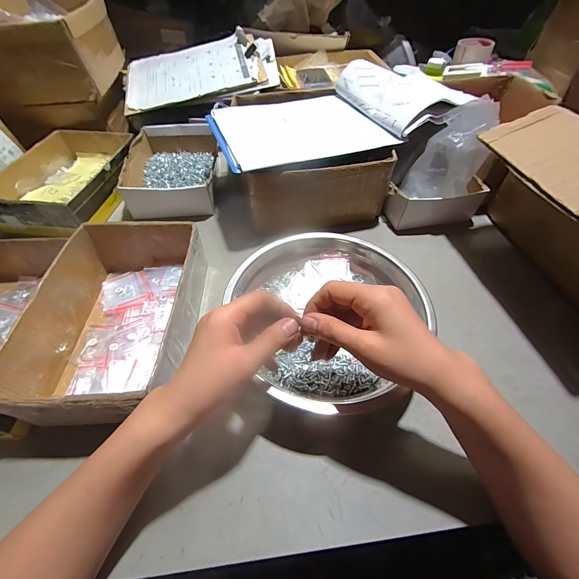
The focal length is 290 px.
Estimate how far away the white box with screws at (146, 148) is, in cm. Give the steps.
Endpoints: (117, 184), (213, 184)
Physical size ≈ 19.8 cm
Size in pixels = 213 − 117 = 96 px
Distance from the camera = focal length × physical size ÷ size in pixels = 290 × 19.8 ÷ 96 = 59.8 cm
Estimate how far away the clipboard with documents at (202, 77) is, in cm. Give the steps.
Endpoints: (125, 83), (274, 53)
Physical size ≈ 35.8 cm
Size in pixels = √((274 − 125)² + (83 − 53)²) = 152 px
Distance from the camera = focal length × physical size ÷ size in pixels = 290 × 35.8 ÷ 152 = 68.3 cm
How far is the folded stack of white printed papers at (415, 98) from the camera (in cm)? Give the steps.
Endpoints: (335, 86), (476, 98)
Physical size ≈ 26.2 cm
Size in pixels = √((476 − 335)² + (98 − 86)²) = 142 px
Distance from the camera = focal length × physical size ÷ size in pixels = 290 × 26.2 ÷ 142 = 53.5 cm
